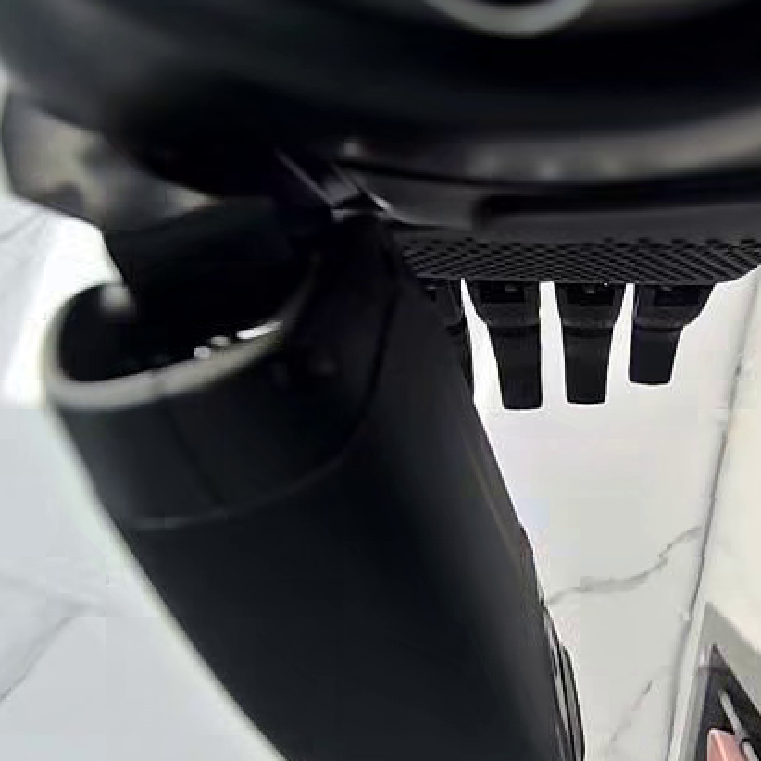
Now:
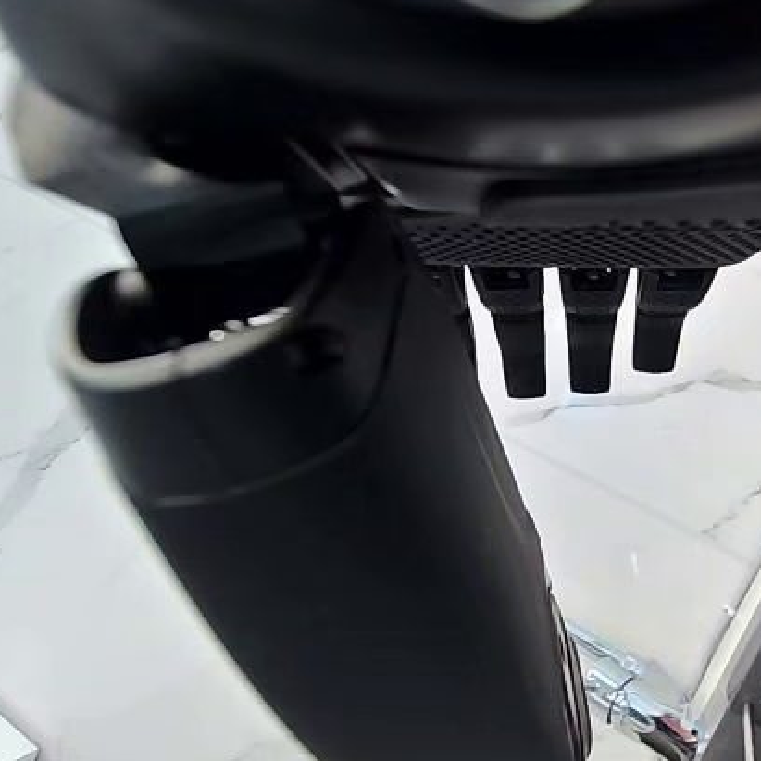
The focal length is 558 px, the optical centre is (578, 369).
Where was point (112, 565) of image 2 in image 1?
out of view
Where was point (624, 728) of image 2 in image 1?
out of view
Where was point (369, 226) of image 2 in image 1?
on the gripper
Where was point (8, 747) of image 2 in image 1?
out of view
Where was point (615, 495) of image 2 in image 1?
hidden
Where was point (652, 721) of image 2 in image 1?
out of view
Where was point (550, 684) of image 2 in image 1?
on the gripper
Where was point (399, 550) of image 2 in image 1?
on the gripper
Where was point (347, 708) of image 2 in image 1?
on the gripper
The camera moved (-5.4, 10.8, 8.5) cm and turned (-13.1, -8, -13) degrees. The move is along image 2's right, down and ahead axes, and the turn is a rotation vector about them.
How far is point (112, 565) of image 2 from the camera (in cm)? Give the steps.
In image 1: out of view, so can't triangulate
Estimated depth ≈ 68.4 cm
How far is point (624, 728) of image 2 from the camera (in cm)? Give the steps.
In image 1: out of view, so can't triangulate
Estimated depth ≈ 48.0 cm
